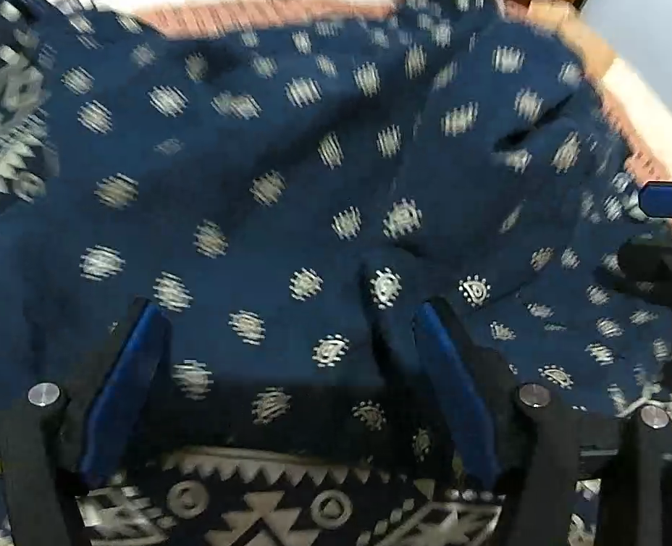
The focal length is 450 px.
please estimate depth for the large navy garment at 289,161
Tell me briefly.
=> I'd estimate 0.149 m.
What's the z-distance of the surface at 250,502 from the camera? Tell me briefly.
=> About 0.118 m.
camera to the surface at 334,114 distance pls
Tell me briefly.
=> 0.154 m.
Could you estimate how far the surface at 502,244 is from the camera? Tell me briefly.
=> Estimated at 0.163 m.
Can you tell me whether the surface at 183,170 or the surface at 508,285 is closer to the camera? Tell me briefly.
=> That's the surface at 183,170.
